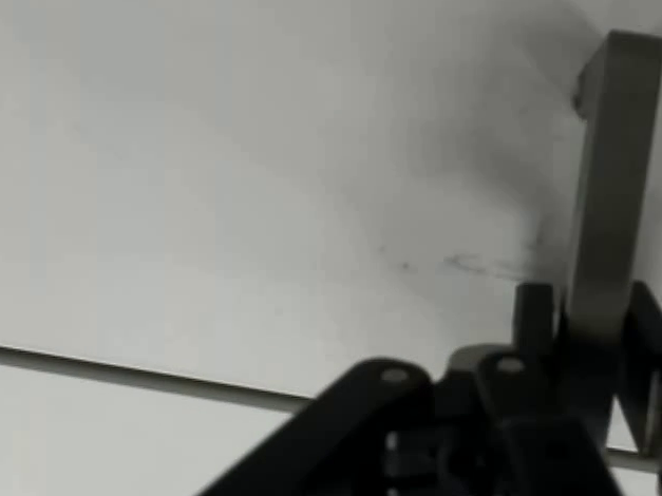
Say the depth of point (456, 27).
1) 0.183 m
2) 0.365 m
1
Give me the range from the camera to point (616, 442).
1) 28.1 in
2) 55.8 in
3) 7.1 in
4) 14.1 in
3
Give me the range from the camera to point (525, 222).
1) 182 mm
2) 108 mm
1
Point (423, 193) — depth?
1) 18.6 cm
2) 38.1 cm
1
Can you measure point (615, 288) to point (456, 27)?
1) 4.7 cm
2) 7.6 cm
2
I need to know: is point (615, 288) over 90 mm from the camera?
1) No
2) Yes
2
